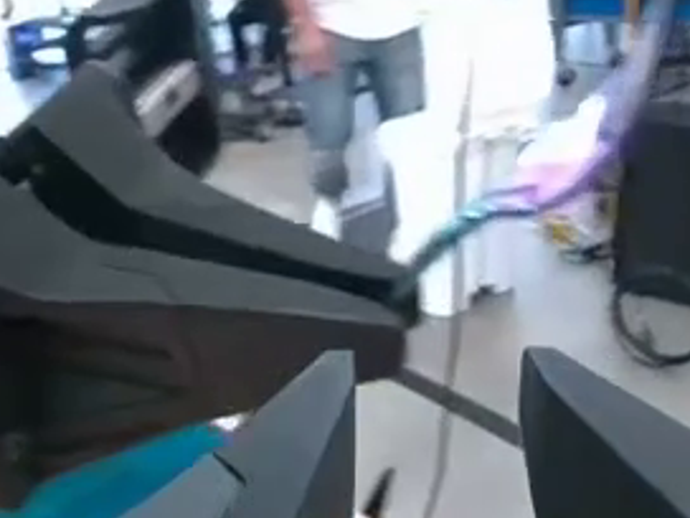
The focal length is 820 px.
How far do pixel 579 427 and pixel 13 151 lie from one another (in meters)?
0.117

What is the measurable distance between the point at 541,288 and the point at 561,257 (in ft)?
0.747

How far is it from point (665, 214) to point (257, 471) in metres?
2.326

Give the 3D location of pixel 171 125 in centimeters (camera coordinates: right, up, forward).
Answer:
(-4.5, 3.5, 21.6)

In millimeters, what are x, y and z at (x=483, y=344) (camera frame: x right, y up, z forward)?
(392, -238, 2320)

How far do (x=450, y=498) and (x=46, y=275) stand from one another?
5.729 feet

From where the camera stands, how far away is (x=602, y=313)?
240.1 centimetres

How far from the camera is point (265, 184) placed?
3.799 m

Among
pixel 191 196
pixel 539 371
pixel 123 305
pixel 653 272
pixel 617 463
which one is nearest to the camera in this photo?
pixel 617 463

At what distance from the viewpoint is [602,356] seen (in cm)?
219.5

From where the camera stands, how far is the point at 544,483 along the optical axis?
0.094 meters

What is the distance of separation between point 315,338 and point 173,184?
44 mm

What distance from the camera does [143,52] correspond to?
0.672ft

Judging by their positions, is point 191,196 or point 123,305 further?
point 191,196

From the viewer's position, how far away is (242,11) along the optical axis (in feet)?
15.109

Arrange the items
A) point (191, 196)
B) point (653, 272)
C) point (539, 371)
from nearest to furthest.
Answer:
1. point (539, 371)
2. point (191, 196)
3. point (653, 272)

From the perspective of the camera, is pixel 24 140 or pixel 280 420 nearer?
pixel 280 420

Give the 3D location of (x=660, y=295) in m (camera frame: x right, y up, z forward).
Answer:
(0.900, -0.104, 2.309)

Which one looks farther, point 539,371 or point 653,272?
point 653,272

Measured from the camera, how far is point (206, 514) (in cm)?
6.3

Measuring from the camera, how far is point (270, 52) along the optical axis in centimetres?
468.8

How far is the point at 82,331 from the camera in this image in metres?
0.139

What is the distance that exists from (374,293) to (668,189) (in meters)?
2.229
